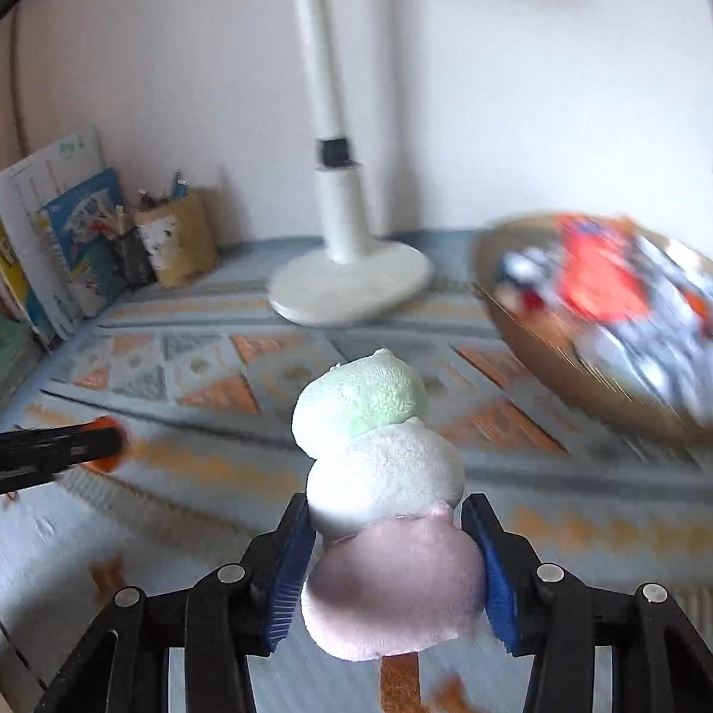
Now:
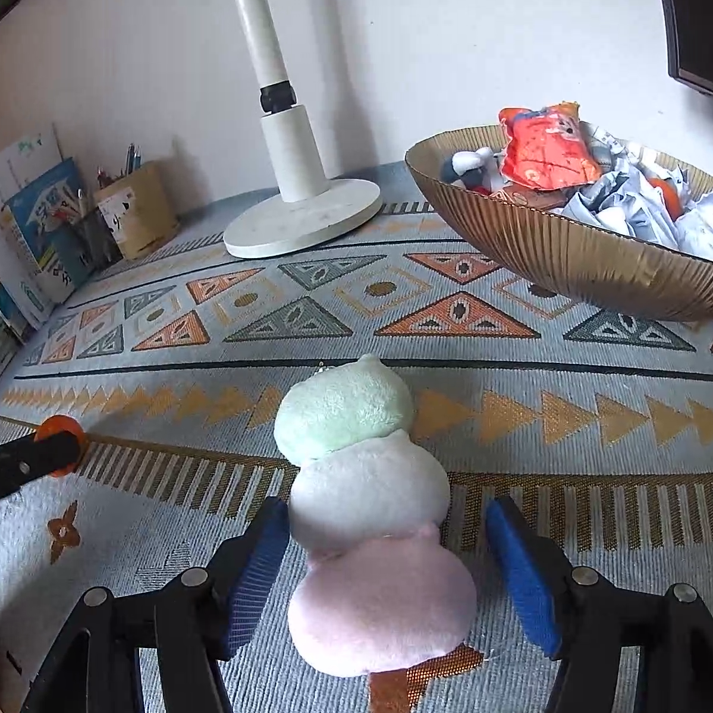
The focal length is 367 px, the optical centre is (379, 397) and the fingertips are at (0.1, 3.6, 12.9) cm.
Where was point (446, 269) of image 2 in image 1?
[489, 369]
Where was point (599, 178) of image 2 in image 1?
[644, 316]
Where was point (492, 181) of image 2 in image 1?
[543, 290]
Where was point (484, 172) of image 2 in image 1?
[536, 280]
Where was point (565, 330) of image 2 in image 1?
[590, 447]
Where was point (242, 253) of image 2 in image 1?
[290, 314]
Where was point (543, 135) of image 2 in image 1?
[598, 259]
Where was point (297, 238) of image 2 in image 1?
[347, 309]
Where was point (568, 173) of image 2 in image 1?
[617, 306]
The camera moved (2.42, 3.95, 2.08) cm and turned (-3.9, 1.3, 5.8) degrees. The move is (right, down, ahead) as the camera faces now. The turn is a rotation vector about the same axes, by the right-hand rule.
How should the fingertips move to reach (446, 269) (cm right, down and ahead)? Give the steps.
Same point in image 1: (489, 369)
Lens distortion: too large to triangulate
Estimated depth: about 22.3 cm
Right of the camera: about 4.3 cm
Down from the camera: about -8.2 cm
From the fingertips = (right, down, depth) - fingertips = (4.3, -8.2, 22.3) - (0.1, 3.6, 12.9) = (4.2, -11.8, 9.4) cm
Between the fingers? no
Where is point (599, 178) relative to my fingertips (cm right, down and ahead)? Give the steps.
Same point in image 1: (644, 316)
Lens distortion: too large to triangulate
Estimated depth: about 14.7 cm
Right of the camera: about 12.1 cm
Down from the camera: about -12.0 cm
From the fingertips = (right, down, depth) - fingertips = (12.1, -12.0, 14.7) - (0.1, 3.6, 12.9) = (12.0, -15.6, 1.8) cm
Between the fingers? no
